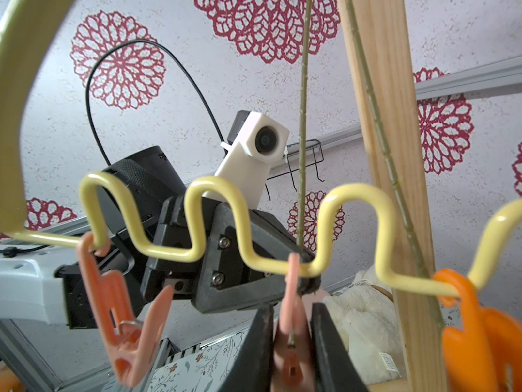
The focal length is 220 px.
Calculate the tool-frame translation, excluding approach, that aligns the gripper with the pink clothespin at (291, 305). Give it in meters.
left by 0.001 m, then up by 0.016 m

